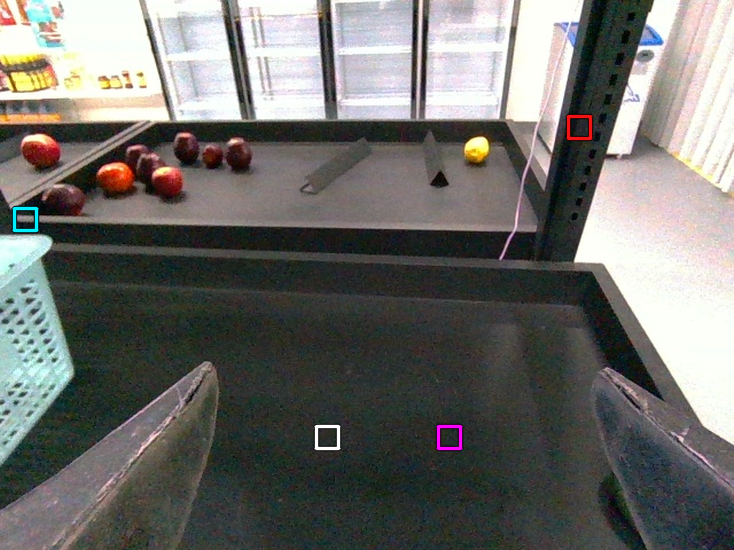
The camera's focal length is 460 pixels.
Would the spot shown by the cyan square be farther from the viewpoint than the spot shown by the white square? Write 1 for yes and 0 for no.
1
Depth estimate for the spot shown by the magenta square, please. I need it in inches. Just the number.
21.7
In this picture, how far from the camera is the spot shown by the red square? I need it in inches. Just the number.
25.3
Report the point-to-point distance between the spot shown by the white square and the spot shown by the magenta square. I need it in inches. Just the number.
5.8
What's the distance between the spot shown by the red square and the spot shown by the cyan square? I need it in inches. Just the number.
41.6
